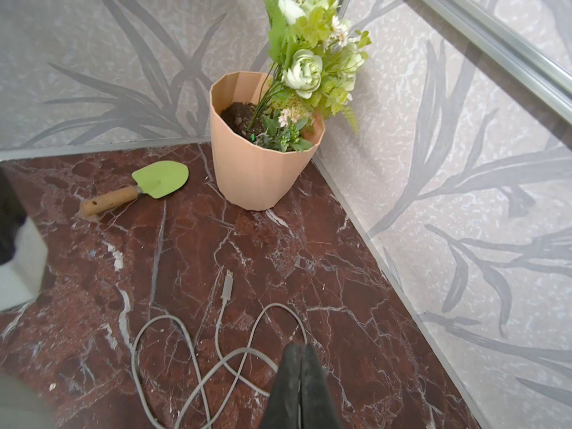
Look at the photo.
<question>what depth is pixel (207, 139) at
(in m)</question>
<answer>Its depth is about 0.587 m.</answer>
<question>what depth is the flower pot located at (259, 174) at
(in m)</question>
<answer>Its depth is about 0.401 m.</answer>
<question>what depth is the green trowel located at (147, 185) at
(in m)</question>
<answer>Its depth is about 0.466 m.</answer>
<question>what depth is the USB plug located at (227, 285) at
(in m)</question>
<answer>Its depth is about 0.413 m.</answer>
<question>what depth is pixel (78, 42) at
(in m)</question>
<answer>Its depth is about 0.410 m.</answer>
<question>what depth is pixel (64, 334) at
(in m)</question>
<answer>Its depth is about 0.327 m.</answer>
